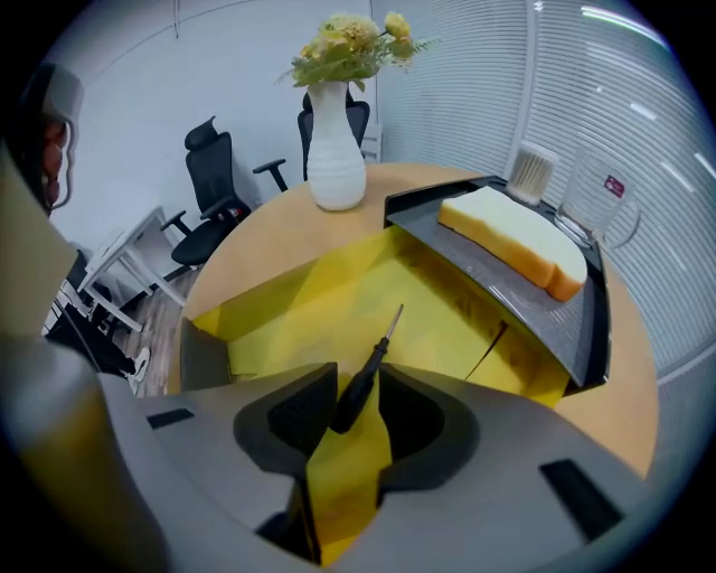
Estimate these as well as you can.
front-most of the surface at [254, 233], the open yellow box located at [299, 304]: the open yellow box located at [299, 304]
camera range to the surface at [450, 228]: 13.6 cm
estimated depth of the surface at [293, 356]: 13.1 cm
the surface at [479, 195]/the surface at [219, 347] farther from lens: the surface at [479, 195]
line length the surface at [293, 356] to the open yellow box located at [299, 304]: 5.0 cm
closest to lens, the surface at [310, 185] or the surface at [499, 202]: the surface at [499, 202]
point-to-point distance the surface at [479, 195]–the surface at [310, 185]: 25.8 cm
